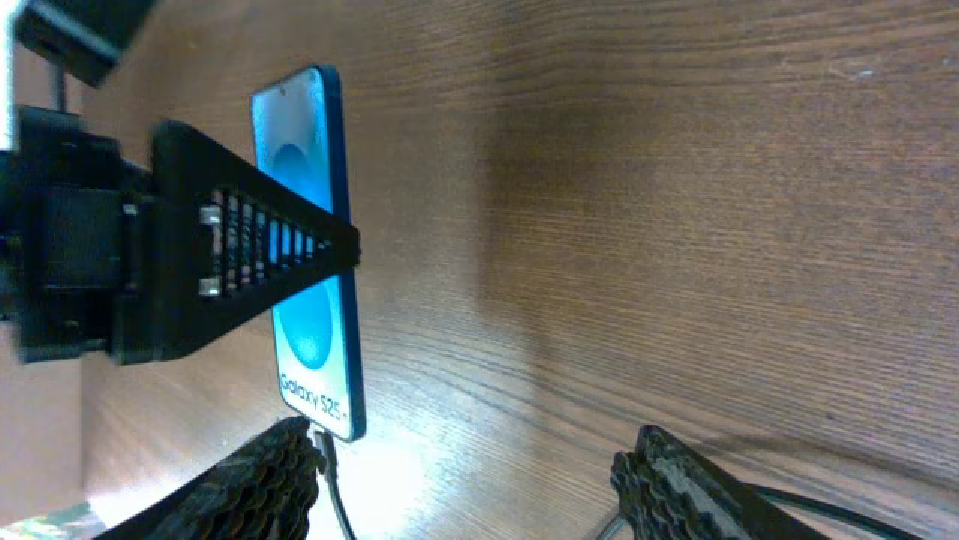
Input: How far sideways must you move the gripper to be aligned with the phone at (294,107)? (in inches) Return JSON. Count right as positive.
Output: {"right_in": -3.0}
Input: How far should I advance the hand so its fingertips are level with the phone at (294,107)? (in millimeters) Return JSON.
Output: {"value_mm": 140}
